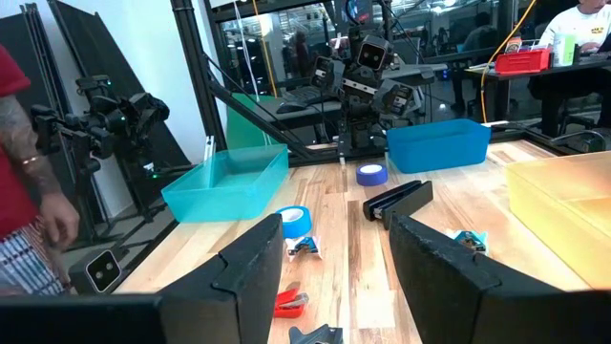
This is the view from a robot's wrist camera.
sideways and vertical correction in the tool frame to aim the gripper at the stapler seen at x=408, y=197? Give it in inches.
5.4 in to the right and 5.7 in down.
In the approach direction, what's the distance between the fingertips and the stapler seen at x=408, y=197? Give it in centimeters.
Approx. 33.3 cm.
